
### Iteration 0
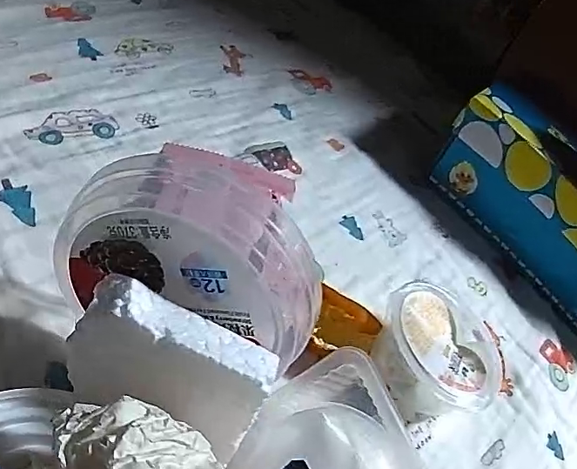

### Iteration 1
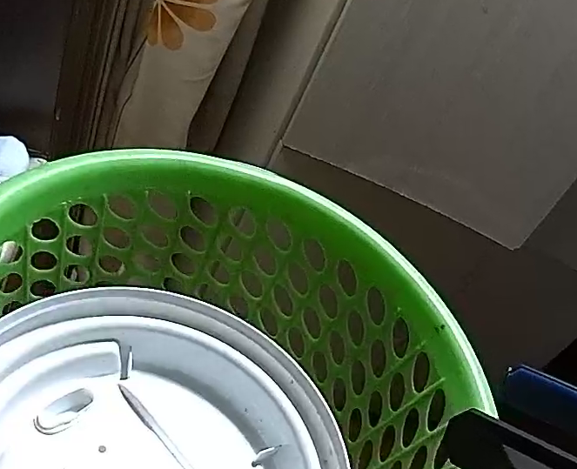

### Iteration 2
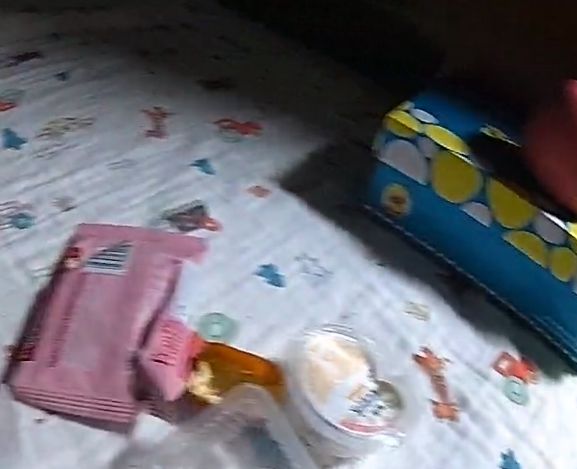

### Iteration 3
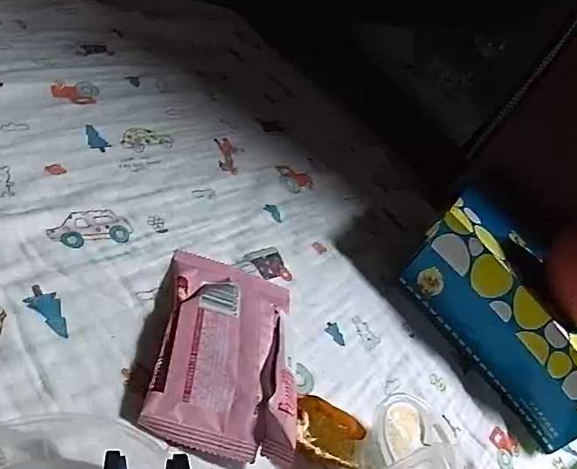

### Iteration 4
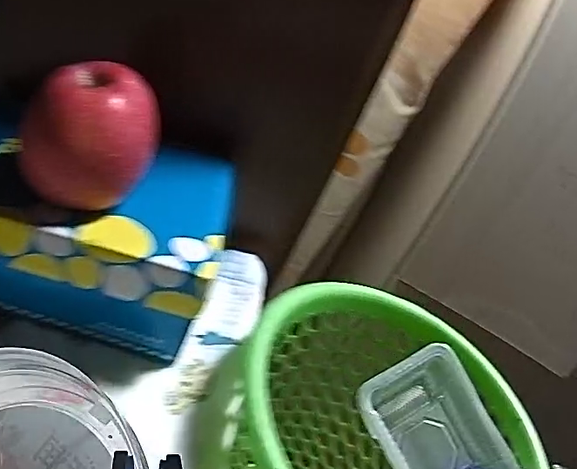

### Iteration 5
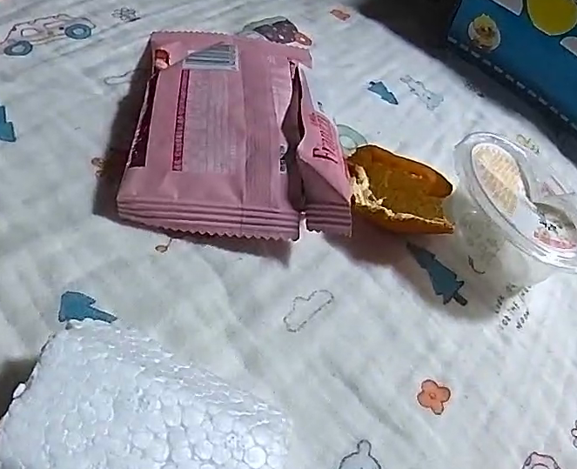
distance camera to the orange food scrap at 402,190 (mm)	205
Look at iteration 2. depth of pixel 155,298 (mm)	257
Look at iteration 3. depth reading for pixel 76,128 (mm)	362
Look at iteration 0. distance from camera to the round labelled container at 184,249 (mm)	154
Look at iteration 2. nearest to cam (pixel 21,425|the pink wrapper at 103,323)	pixel 21,425
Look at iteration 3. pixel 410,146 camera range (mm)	713
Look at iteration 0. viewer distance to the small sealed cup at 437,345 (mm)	243
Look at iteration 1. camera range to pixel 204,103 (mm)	815
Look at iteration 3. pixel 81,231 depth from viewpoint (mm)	292
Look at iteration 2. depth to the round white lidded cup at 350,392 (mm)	237
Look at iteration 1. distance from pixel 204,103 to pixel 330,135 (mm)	296
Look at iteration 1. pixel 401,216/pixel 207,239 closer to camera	pixel 207,239
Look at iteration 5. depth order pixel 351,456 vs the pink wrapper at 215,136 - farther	pink wrapper at 215,136
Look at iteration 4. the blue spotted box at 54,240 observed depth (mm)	280
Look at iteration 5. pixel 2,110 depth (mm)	187
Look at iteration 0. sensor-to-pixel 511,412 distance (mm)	283
